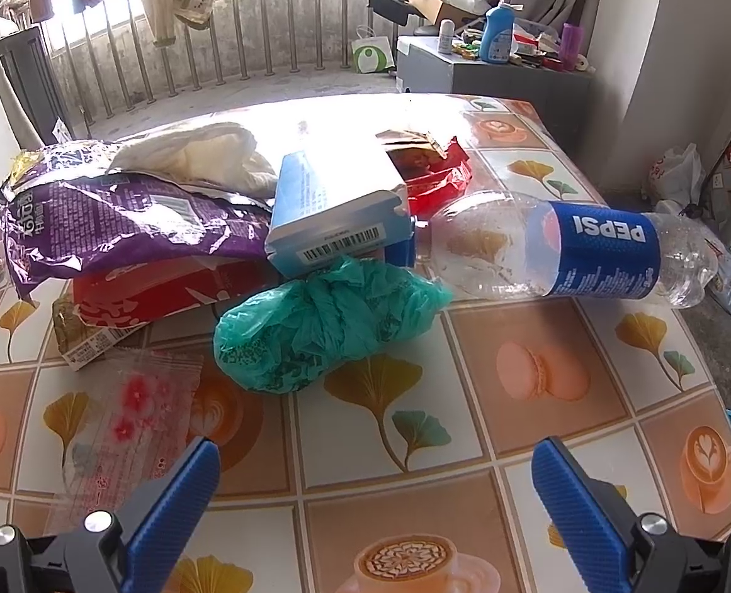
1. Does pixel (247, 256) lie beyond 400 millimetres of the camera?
no
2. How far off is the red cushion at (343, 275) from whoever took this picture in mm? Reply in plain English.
This image doesn't seem to have a red cushion in it.
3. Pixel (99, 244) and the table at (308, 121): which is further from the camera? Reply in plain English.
When pixel (99, 244) and the table at (308, 121) are compared by camera distance, the farther is the table at (308, 121).
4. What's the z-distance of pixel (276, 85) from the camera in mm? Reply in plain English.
Pixel (276, 85) lies at roughly 1831 millimetres from the camera.
